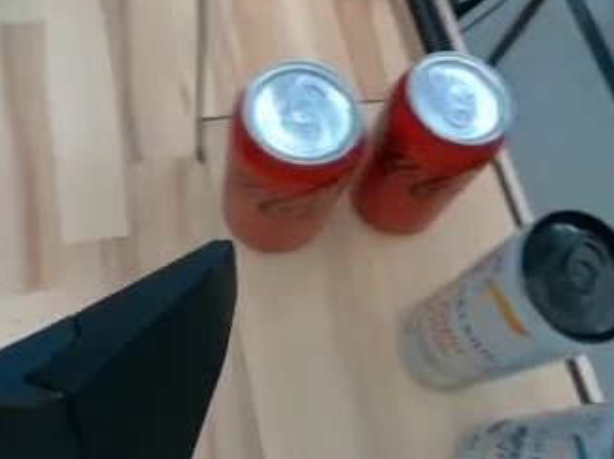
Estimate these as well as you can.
In the image, the sideways direction away from the black-topped can at pixel (528,306) for the gripper is left.
Side of the gripper the red can at pixel (448,114) is on (as seen in the image): right
In image terms, the vertical direction the black-topped can at pixel (528,306) must move to reach the red can at pixel (448,114) is up.
